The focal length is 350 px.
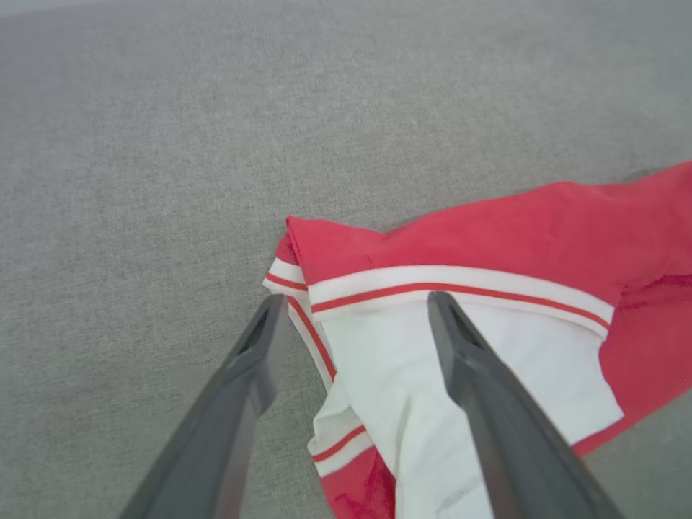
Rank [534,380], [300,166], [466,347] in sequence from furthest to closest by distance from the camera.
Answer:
[300,166], [534,380], [466,347]

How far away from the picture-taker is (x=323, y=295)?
171 mm

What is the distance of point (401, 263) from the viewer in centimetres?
17.4

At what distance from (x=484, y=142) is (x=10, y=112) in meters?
0.327

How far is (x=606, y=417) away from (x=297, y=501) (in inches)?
6.36

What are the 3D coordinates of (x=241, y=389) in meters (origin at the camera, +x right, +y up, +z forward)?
(-0.022, -0.027, 0.074)

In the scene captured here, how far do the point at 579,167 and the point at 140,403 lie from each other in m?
0.308

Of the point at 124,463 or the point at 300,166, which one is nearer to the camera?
the point at 124,463

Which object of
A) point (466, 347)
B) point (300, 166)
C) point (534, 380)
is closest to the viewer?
point (466, 347)

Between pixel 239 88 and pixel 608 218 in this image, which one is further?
pixel 239 88

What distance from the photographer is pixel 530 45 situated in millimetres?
285

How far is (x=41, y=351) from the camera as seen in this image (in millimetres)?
183

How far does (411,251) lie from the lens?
7.00 inches

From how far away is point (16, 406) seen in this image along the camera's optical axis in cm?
17.5

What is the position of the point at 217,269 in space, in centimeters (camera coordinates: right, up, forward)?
(-7.2, -0.5, 20.1)

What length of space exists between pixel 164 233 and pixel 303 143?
10.1cm

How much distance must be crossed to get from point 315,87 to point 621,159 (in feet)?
0.763

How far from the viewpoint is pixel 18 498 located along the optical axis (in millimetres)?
164

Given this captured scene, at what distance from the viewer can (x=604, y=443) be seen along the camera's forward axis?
0.632ft

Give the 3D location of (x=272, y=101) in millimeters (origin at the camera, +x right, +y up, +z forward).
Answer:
(-51, 111, 244)

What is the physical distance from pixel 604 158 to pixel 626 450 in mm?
196

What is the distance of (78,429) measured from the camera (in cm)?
17.4
